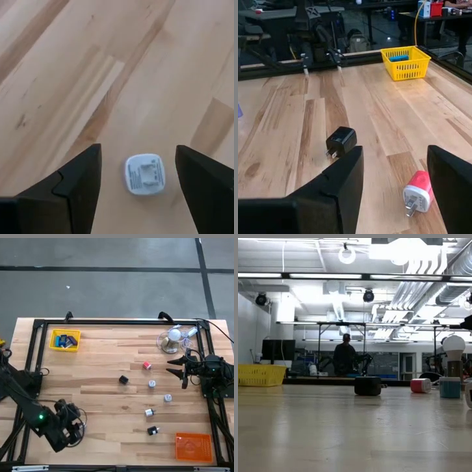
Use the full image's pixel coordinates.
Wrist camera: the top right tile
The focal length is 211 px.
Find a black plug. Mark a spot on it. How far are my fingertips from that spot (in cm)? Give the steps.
Where the fingertips would meet: at (398, 153), depth ≈ 10.9 cm
Black plug: at (341, 141), depth ≈ 30.9 cm
Forward = object depth - fingertip depth = 30.9 - 10.9 = 20.0 cm
Right of the fingertips ≈ -6.5 cm
Down from the fingertips ≈ 1.6 cm
Straight-line distance = √(forward² + right² + down²) = √(20.0² + (-6.5)² + 1.6²) = 21.1 cm
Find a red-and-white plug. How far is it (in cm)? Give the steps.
Position in the image: (417, 191)
Edges: (418, 170), (418, 211)
Size in pixels = 211 - 170 = 41 px
True size ≈ 4.5 cm
Distance = focal length · true size / size in pixels = 211 · 4.5 / 41 = 23.2 cm
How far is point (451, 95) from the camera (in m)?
0.496
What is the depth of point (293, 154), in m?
0.342
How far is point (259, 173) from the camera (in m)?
0.309
